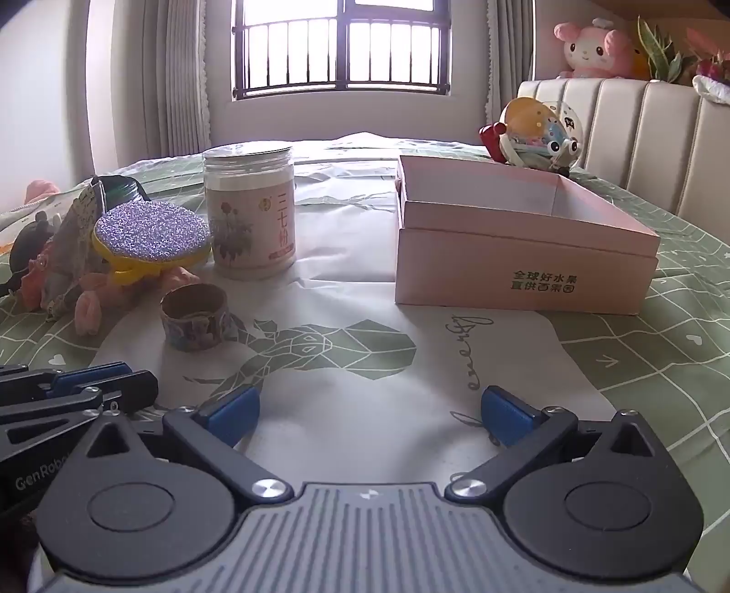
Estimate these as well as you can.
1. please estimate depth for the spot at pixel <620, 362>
Approx. 15.8 centimeters
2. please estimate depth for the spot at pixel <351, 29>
Approx. 161.5 centimeters
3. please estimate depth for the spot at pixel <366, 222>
Approx. 34.5 centimeters
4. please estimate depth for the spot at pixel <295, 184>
Approx. 52.5 centimeters
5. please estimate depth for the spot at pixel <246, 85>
Approx. 175.5 centimeters
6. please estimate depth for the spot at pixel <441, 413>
Approx. 14.3 centimeters
